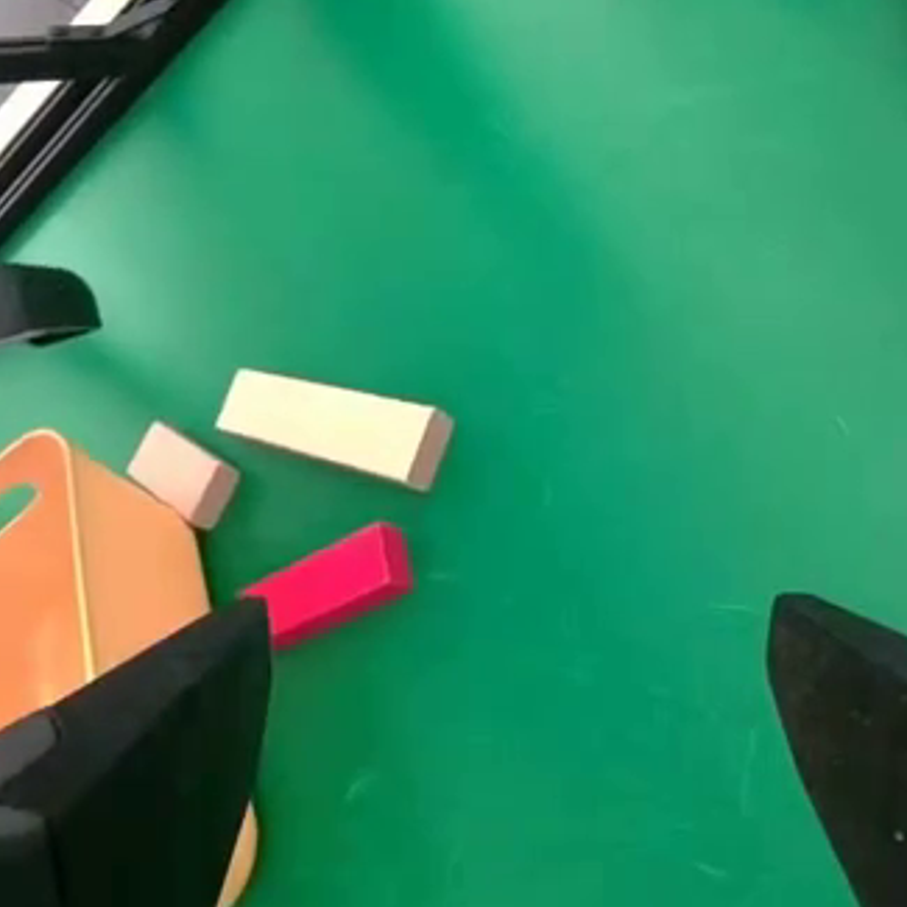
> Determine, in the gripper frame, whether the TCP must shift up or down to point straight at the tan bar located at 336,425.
down
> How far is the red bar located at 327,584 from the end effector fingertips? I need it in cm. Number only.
23
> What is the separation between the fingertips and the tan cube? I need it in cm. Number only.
32
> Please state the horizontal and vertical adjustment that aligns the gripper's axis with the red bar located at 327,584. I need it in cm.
left: 5, down: 10
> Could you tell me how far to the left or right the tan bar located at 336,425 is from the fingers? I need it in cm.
left: 5
